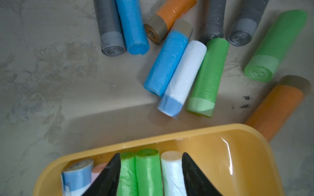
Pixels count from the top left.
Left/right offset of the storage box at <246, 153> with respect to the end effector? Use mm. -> 175 mm right
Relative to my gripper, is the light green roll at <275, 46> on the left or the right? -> right
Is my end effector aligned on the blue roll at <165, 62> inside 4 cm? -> no
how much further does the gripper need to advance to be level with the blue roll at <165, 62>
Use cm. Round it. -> 15 cm
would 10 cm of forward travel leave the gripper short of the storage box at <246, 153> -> no
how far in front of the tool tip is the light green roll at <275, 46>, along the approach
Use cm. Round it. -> 17 cm
